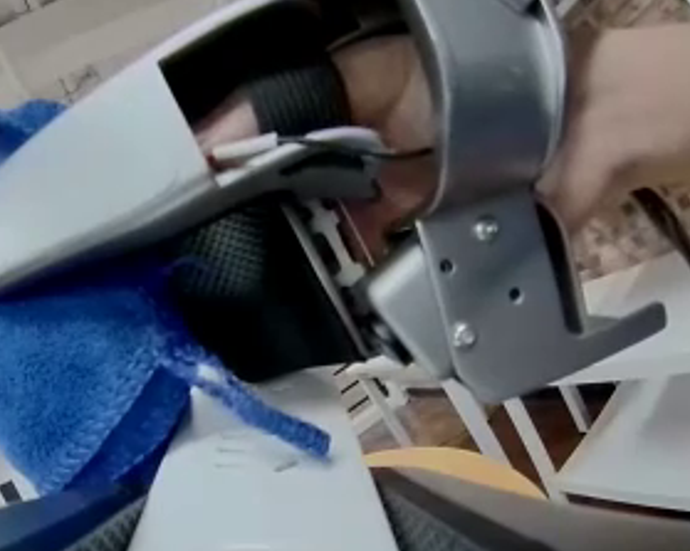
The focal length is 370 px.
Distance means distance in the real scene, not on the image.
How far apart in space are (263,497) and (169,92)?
7.9cm

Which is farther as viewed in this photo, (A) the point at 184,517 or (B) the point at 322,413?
(B) the point at 322,413

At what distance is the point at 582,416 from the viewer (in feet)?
4.52

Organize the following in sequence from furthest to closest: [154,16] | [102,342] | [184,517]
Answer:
[154,16]
[102,342]
[184,517]

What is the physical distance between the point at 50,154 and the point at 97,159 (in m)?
0.01

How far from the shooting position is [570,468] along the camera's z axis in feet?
3.47

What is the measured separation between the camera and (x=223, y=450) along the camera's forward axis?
7.3 cm

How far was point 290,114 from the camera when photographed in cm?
7.4

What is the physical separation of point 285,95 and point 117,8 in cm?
190.5

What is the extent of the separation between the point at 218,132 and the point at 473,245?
62mm

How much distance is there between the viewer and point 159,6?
1.34 metres

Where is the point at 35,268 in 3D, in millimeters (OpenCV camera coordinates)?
(-69, -3, 66)

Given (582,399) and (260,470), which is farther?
(582,399)

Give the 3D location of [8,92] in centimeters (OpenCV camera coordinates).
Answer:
(-138.7, -84.9, 111.2)

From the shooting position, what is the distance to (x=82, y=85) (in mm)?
1676

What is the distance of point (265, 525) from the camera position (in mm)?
54

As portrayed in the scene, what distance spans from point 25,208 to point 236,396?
0.07 meters

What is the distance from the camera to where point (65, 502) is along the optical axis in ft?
0.14

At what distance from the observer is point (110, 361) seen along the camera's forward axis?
0.08 m

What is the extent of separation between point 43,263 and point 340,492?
80 mm

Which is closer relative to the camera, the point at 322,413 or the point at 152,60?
the point at 152,60

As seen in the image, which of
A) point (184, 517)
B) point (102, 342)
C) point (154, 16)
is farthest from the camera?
point (154, 16)

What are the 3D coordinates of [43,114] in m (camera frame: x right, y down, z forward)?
(-0.085, -0.050, 0.082)
